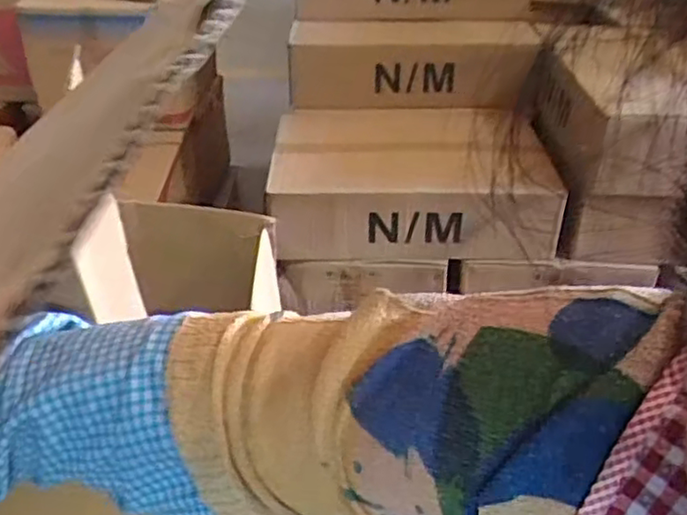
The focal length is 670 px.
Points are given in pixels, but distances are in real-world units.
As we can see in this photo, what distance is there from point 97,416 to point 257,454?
98mm

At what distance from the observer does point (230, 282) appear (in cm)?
129.4

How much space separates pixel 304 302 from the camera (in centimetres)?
165.8

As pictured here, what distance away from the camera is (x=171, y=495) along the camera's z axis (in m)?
0.36

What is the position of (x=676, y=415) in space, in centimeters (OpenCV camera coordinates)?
(10.8, 5.1, 21.8)

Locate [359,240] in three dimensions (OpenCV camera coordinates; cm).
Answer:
(3.7, -4.0, 157.1)

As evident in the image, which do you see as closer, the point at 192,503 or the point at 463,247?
the point at 192,503

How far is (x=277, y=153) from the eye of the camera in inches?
65.70

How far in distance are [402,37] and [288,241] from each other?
2.728 ft

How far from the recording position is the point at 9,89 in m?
2.27

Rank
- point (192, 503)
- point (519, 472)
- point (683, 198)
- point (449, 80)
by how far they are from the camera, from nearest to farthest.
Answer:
point (519, 472), point (192, 503), point (683, 198), point (449, 80)

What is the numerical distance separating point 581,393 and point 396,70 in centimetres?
181.9

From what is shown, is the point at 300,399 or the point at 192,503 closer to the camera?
the point at 300,399

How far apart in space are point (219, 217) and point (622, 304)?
3.357 feet

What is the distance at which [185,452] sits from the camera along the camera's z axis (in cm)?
33.9

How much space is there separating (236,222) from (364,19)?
3.540ft

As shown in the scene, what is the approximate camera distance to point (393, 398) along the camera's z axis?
0.29m

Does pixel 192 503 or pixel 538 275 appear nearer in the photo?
pixel 192 503

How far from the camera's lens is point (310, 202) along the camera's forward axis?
5.057 feet

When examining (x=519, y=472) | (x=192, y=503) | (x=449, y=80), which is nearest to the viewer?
(x=519, y=472)

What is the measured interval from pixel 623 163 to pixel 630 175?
0.107 ft

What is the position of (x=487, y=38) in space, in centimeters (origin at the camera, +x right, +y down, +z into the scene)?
(45.0, -68.7, 211.2)

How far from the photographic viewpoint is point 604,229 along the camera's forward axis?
61.33 inches
